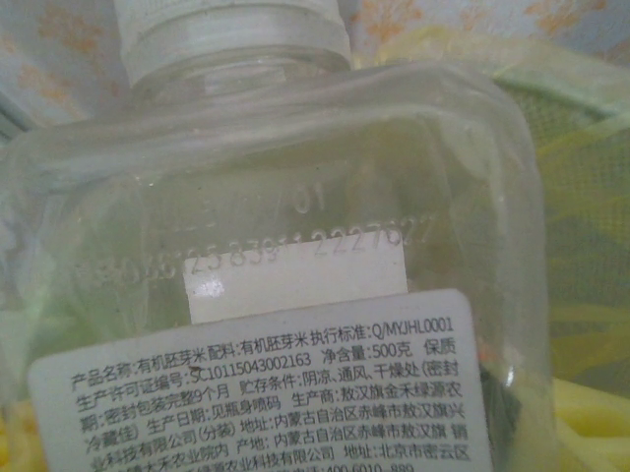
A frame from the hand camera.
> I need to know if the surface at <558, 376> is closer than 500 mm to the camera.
yep
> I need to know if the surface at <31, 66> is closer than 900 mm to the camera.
yep
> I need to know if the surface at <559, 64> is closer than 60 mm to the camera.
nope
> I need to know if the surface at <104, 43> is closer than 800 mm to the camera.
yep
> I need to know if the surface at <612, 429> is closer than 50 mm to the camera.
nope
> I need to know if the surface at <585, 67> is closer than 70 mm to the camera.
nope
